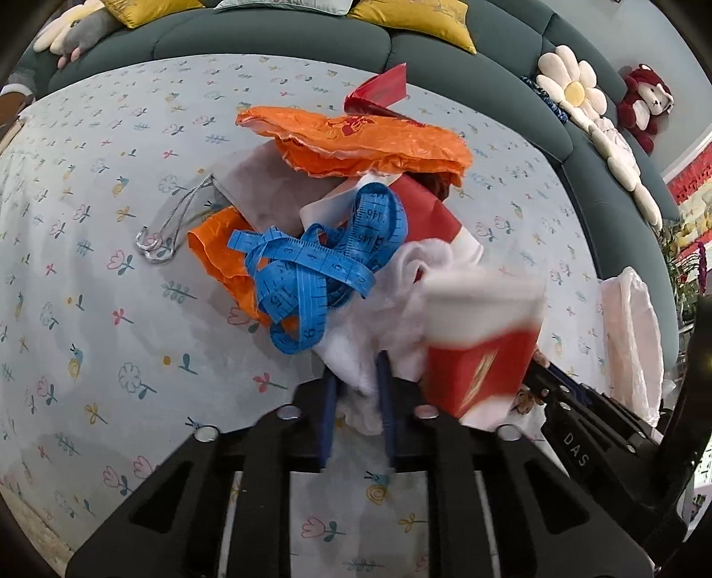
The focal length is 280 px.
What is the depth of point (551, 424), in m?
0.100
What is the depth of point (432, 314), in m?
0.102
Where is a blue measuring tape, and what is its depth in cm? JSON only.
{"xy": [307, 278], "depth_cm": 9.4}
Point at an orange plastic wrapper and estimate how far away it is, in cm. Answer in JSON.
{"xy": [347, 145], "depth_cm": 10.6}
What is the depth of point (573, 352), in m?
0.196
